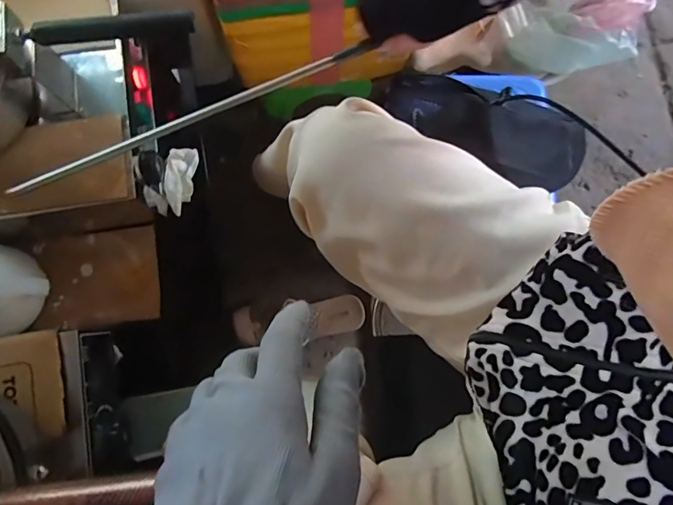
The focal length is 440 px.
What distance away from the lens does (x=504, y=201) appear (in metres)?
0.415

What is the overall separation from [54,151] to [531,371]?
502 millimetres

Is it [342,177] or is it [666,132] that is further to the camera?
[666,132]

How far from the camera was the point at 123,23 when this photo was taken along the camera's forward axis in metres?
0.407

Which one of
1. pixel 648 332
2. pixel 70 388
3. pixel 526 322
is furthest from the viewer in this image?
pixel 70 388

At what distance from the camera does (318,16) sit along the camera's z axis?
22.60 inches

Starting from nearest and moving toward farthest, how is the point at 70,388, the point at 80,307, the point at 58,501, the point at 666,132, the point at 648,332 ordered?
the point at 648,332, the point at 58,501, the point at 70,388, the point at 80,307, the point at 666,132

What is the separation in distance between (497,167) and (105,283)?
0.530 meters

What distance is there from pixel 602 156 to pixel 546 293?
0.793 m

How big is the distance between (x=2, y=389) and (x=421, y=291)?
449mm

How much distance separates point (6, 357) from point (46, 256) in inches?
6.39

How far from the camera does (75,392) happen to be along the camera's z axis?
475mm

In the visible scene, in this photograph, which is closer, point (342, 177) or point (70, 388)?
point (342, 177)

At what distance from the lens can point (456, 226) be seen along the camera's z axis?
401mm

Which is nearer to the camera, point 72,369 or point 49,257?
point 72,369

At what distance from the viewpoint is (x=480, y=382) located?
0.970ft

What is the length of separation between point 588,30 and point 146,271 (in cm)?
69.9

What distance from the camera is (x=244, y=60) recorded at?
2.114ft

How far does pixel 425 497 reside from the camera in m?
0.316

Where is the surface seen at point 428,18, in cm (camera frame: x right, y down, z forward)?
(8.0, -20.3, 38.4)

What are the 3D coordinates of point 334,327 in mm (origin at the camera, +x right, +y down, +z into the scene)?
(-3, 138, 831)

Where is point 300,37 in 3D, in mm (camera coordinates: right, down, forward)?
(-52, -307, 628)

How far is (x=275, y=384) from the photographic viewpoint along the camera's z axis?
19.8 centimetres
